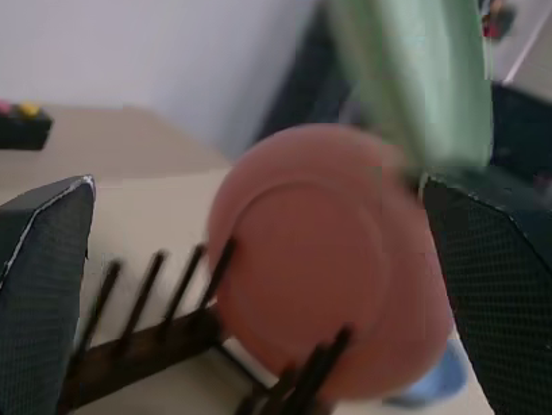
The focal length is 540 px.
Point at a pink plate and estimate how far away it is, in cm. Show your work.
Location: (324, 222)
Edges: (289, 130), (356, 398)
Size in pixels = √((356 − 289)² + (398 − 130)²) = 276 px
True size ≈ 15.6 cm
Depth = focal length × true size ÷ size in pixels = 540 × 15.6 ÷ 276 = 30.5 cm
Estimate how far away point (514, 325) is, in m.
0.07
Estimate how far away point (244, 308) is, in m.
0.36
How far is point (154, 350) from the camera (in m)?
0.35
